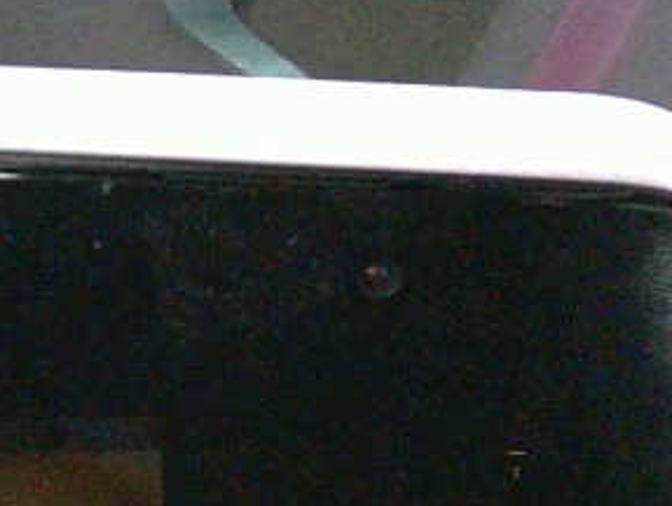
lens-to-surface at column 654, row 279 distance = 72 millimetres
real distance the surface at column 343, row 364 to the surface at column 654, row 279 = 24 millimetres
measured depth of the surface at column 364, row 425 = 77 millimetres
d(the surface at column 371, row 303, the surface at column 364, row 425) = 12 millimetres
the surface at column 565, row 324 to the surface at column 635, row 291 straight line = 6 millimetres
distance camera to the surface at column 635, row 291 = 73 millimetres
